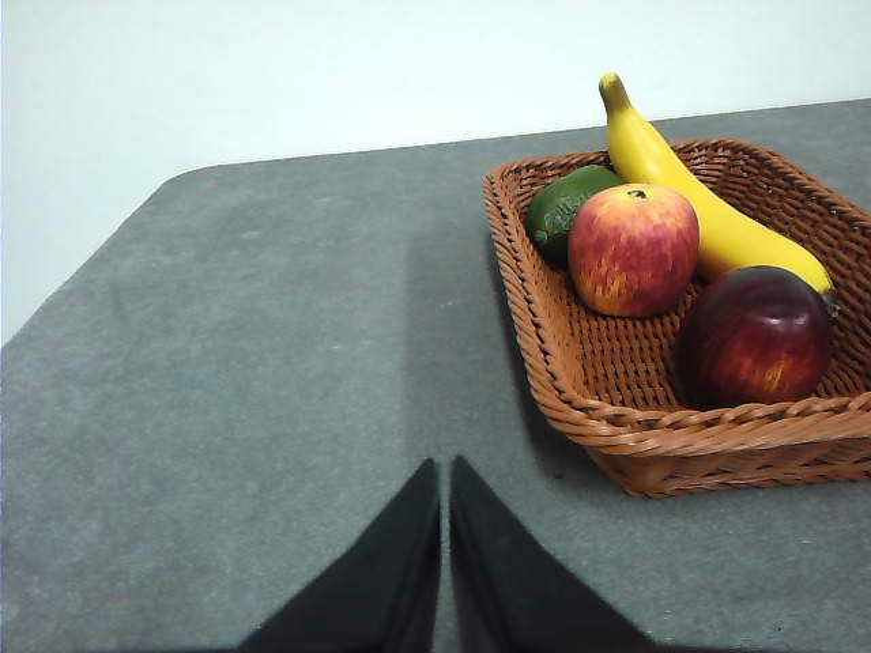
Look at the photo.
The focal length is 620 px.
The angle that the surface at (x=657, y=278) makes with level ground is 89 deg.
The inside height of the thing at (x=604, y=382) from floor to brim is 51 mm.
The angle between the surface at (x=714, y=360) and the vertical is 19 deg.
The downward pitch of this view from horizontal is 33 deg.
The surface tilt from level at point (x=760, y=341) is 61 deg.
